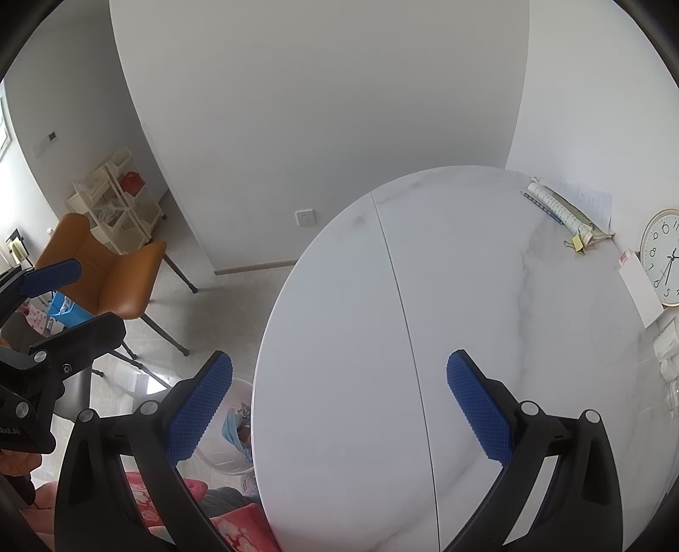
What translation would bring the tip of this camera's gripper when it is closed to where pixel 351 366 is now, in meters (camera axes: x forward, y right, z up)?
(0.232, 0.019, -0.090)

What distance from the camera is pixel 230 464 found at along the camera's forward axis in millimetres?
506

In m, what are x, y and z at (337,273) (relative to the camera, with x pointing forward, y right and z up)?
(0.471, -0.001, 0.009)

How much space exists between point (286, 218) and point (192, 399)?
1.23 metres

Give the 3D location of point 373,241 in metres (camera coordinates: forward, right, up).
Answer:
(0.514, 0.071, 0.073)

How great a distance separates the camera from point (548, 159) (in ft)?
2.37

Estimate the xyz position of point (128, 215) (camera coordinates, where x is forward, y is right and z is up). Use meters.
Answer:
(1.505, -1.617, 0.487)

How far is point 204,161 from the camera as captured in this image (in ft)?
3.12

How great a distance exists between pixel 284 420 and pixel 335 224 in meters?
0.39

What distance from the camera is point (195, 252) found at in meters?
1.66

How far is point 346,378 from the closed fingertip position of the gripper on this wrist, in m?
0.25

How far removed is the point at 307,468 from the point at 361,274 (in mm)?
328

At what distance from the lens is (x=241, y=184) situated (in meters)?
1.07

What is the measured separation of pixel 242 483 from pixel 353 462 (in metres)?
0.89

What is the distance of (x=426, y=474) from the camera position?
0.25 meters

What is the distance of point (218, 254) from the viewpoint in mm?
1397

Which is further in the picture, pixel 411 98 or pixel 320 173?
pixel 320 173

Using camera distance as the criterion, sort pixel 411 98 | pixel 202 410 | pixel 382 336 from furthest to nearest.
pixel 411 98 → pixel 382 336 → pixel 202 410

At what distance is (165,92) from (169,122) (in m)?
0.14

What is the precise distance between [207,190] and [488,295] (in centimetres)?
118.0

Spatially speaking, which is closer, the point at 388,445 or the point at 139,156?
the point at 388,445

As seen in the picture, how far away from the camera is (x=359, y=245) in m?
0.51

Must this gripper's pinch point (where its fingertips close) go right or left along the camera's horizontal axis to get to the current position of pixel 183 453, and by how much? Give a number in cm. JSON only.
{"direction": "left", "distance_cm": 5.7}

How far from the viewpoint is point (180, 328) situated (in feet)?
4.23

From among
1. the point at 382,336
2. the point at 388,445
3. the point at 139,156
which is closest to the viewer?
the point at 388,445

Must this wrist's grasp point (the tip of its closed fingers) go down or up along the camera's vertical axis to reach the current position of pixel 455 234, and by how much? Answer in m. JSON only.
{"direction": "up", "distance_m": 0.131}

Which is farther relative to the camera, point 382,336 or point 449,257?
point 449,257
